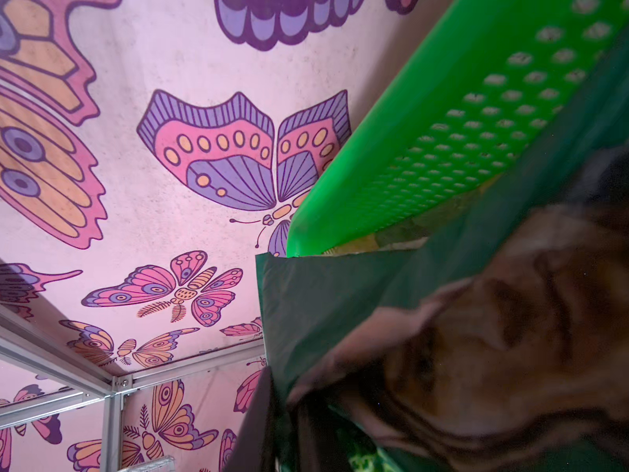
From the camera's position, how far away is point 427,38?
0.290 feet

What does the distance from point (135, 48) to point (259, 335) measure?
0.602m

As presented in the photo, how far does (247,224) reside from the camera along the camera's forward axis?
1.041ft

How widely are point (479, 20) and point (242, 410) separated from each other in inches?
27.14

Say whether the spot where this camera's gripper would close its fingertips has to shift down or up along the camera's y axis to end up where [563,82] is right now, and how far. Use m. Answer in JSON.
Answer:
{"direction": "up", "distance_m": 0.101}

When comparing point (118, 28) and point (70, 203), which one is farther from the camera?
point (70, 203)

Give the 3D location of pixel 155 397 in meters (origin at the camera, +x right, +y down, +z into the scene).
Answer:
(-0.349, 0.328, 0.549)

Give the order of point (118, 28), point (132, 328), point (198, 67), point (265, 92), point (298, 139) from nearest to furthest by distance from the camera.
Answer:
point (118, 28), point (198, 67), point (265, 92), point (298, 139), point (132, 328)

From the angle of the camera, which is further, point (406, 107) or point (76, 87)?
point (76, 87)

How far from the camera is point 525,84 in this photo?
0.338 feet

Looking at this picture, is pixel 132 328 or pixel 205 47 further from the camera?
pixel 132 328

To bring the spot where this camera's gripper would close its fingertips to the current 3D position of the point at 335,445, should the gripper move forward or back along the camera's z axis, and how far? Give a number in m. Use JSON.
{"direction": "back", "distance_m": 0.033}

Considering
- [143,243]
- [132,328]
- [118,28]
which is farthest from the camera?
[132,328]

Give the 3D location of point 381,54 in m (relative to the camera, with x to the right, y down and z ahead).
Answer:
(0.048, -0.125, 0.200)

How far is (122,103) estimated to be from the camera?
17.1cm

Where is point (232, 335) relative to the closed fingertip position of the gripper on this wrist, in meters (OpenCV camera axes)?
(-0.181, 0.162, 0.494)

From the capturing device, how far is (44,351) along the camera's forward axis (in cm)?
30.8

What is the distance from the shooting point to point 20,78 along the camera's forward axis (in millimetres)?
141

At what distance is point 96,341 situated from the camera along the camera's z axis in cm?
40.9

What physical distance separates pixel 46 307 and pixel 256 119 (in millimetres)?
352

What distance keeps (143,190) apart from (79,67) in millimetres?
104

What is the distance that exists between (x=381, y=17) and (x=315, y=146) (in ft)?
0.326

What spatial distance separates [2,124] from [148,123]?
0.090m

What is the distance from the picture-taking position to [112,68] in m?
0.154

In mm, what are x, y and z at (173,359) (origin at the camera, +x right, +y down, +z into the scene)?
(-322, 261, 576)

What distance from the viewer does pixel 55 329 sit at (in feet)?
1.120

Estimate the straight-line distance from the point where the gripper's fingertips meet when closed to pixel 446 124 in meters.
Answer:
0.115
